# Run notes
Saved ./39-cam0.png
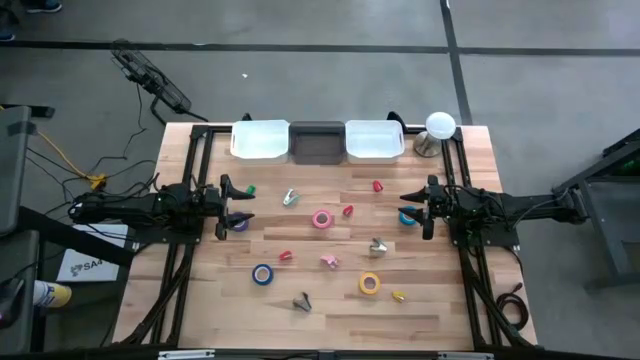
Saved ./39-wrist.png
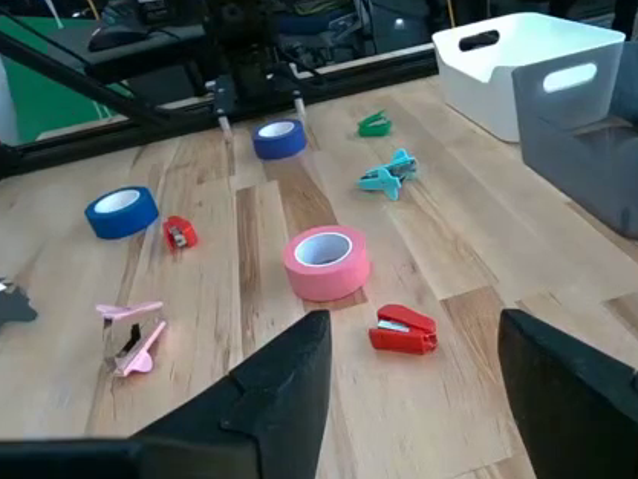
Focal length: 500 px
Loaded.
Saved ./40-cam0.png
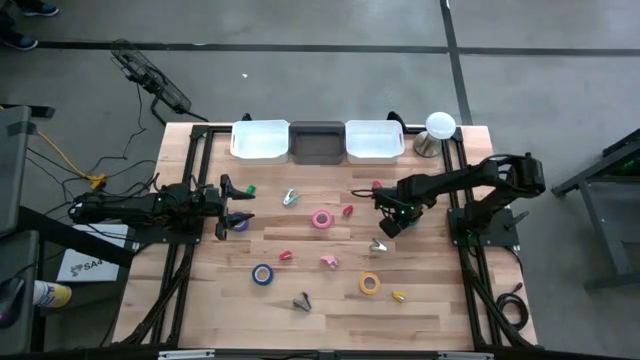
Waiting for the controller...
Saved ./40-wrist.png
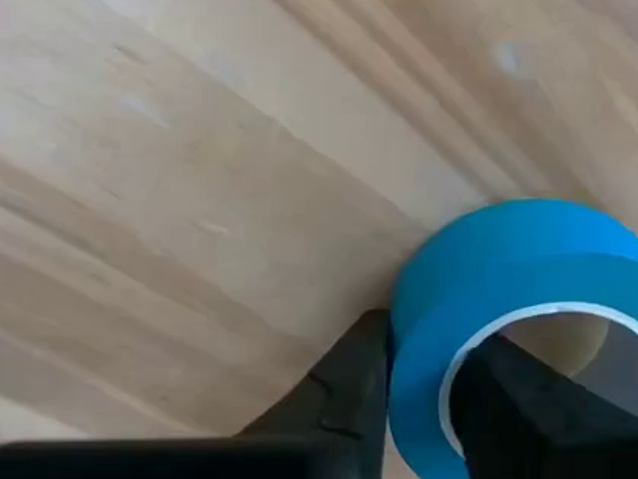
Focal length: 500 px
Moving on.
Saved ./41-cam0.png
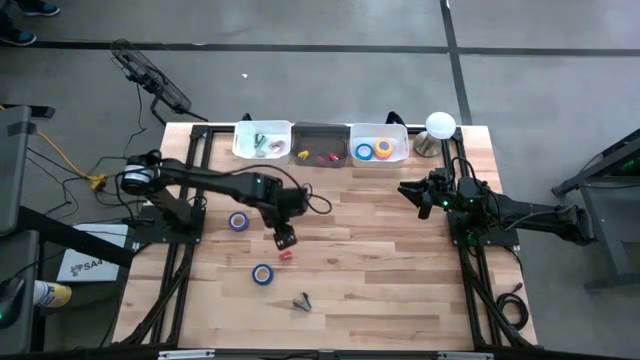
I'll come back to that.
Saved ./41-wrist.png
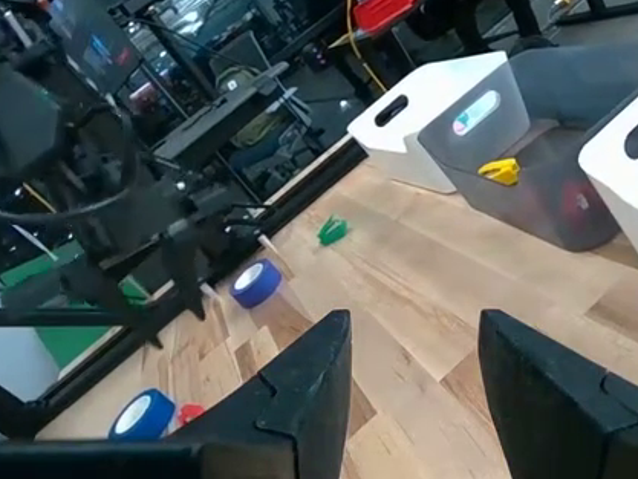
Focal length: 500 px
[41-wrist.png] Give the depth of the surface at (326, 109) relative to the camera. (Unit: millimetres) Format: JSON {"value_mm": 3676}
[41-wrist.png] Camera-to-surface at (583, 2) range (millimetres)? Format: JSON {"value_mm": 3219}
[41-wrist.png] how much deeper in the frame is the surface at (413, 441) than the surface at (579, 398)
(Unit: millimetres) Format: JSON {"value_mm": 229}
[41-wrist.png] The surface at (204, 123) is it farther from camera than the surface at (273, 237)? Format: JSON {"value": true}
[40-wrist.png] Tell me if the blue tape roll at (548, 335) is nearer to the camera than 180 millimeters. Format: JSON {"value": true}
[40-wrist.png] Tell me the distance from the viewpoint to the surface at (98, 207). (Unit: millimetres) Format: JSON {"value_mm": 103}
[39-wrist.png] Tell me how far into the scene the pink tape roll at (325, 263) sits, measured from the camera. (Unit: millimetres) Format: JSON {"value_mm": 343}
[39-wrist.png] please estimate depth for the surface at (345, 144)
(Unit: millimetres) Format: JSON {"value_mm": 575}
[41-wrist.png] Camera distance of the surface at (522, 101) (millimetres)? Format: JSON {"value_mm": 474}
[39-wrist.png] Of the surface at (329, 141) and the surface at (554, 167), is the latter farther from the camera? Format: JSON {"value": false}
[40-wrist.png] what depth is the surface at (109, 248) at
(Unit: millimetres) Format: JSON {"value_mm": 106}
